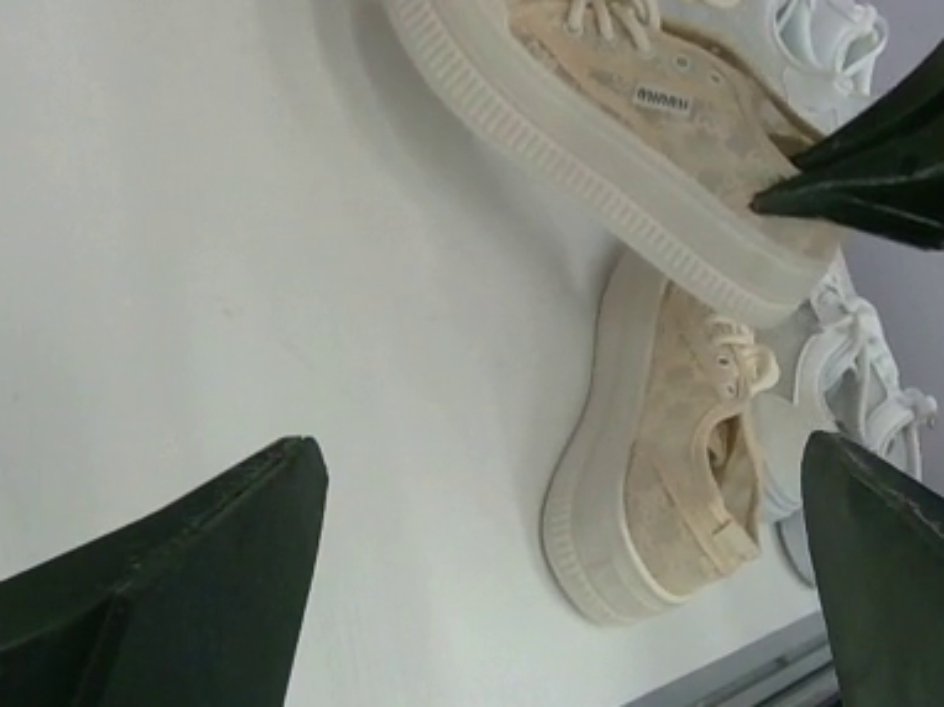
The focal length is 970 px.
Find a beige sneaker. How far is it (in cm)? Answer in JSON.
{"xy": [653, 495], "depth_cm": 43.5}
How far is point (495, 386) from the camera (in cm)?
46.9
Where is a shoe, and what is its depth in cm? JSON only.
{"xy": [631, 112], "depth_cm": 39.9}
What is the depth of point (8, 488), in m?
0.294
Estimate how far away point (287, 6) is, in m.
0.449
